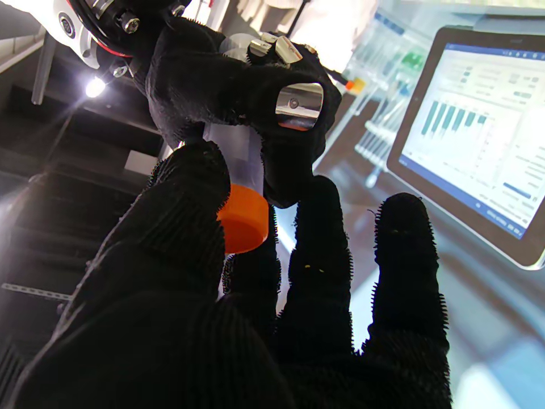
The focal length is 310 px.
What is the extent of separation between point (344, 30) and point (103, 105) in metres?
4.654

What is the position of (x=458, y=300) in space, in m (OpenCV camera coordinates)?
(0.344, 0.179, 0.620)

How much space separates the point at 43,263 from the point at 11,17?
2546 mm

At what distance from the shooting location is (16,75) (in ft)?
13.031

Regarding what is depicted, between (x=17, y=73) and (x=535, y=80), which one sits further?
(x=17, y=73)

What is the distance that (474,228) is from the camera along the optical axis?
0.633m

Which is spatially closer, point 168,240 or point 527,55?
point 168,240

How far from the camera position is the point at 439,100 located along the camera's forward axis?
2.539 ft

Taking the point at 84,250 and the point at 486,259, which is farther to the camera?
the point at 84,250

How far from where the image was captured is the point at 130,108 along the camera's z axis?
15.552ft

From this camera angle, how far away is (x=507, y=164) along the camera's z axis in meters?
0.623

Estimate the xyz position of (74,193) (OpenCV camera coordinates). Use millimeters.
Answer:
(-2379, -133, 3474)

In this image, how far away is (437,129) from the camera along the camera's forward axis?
29.83 inches

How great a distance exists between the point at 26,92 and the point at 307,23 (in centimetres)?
472.9

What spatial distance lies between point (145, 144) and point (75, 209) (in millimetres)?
1672

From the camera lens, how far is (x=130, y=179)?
159.81 inches

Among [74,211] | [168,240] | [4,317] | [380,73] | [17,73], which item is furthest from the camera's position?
[17,73]

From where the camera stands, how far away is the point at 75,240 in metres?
3.104

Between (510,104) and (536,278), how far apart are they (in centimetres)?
33.3

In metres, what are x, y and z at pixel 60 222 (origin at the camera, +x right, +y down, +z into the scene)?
(-2.351, 0.205, 3.194)

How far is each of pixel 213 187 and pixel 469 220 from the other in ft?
2.233

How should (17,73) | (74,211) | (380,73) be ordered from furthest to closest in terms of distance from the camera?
(17,73) → (74,211) → (380,73)

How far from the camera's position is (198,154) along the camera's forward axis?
99 mm
